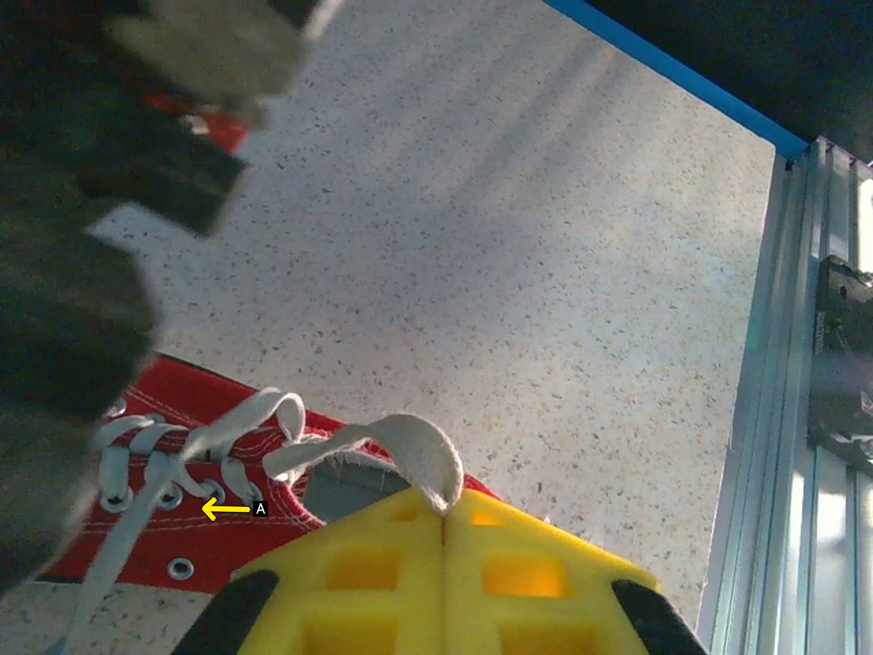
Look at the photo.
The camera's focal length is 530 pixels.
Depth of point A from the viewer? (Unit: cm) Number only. 17.0
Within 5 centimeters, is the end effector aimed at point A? No
